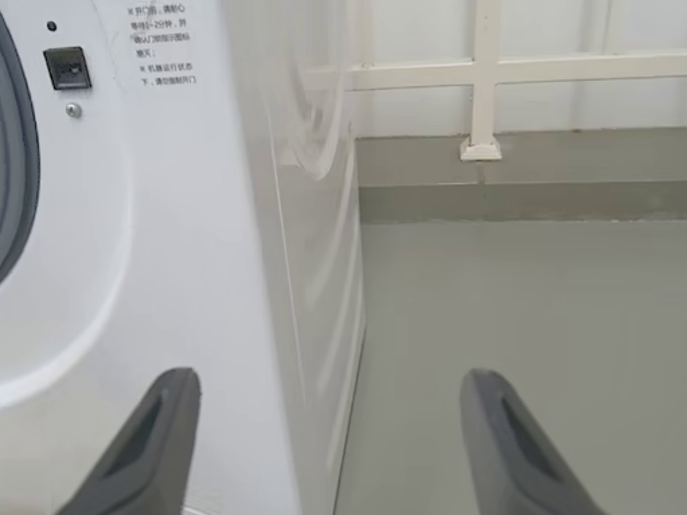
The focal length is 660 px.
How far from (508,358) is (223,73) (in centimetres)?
60.4

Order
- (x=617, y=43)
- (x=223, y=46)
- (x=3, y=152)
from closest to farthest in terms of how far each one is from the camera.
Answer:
(x=223, y=46) → (x=3, y=152) → (x=617, y=43)

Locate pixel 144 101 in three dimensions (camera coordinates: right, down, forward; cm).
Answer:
(-9.9, -7.8, 33.0)

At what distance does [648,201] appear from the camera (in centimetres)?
111.4

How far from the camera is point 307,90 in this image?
478 mm

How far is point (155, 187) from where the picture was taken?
35.5 centimetres

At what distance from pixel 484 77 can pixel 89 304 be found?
86.7 centimetres

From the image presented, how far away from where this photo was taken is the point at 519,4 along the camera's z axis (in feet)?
3.63

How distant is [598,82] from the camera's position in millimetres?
1222

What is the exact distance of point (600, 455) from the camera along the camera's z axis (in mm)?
676

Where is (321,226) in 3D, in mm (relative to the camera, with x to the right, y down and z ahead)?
(-18, -25, 540)

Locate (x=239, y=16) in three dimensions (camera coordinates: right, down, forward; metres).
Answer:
(-0.051, -0.118, 0.329)

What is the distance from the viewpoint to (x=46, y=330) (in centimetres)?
43.8

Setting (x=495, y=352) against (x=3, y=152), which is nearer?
(x=3, y=152)

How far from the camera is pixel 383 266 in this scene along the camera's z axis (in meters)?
1.04

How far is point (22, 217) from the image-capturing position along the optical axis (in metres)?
0.40

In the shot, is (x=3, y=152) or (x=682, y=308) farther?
(x=682, y=308)

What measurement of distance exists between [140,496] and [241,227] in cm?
29.2

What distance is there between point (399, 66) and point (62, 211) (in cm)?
82.3

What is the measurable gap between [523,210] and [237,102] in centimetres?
88.4

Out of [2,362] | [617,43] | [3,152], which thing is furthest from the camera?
[617,43]

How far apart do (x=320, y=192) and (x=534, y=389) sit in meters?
0.39

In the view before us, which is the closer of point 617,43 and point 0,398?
point 0,398
